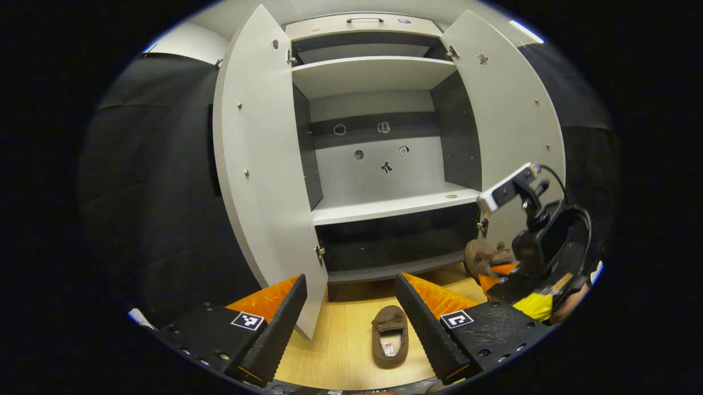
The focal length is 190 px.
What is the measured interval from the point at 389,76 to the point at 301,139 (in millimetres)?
367

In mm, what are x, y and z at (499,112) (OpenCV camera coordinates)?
(325, -213, 262)

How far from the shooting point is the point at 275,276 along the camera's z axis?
223mm

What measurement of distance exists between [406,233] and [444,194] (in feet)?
0.937

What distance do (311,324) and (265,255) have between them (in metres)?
0.228

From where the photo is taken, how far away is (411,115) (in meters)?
0.616

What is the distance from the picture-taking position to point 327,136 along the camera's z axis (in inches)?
24.58

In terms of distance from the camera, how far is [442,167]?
0.660 m

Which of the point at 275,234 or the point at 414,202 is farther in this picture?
the point at 414,202

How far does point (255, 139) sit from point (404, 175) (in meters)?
0.554

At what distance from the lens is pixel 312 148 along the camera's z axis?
23.45 inches

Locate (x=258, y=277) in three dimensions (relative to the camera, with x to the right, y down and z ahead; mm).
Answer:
(-120, 117, 193)

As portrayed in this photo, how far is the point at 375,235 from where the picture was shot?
70.7cm

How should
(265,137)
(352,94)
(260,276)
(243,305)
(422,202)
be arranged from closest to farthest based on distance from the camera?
(243,305) < (260,276) < (265,137) < (422,202) < (352,94)

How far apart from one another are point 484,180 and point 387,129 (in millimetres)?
398

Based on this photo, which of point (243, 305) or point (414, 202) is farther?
point (414, 202)

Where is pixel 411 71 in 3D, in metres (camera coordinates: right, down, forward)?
(0.183, -0.445, 0.422)

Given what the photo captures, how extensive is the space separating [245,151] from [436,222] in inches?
28.79

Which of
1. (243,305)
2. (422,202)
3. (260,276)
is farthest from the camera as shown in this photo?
(422,202)

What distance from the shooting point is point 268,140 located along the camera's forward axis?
0.268 metres

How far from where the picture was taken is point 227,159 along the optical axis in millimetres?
161

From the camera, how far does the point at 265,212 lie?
0.239m

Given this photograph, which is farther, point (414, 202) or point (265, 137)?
point (414, 202)
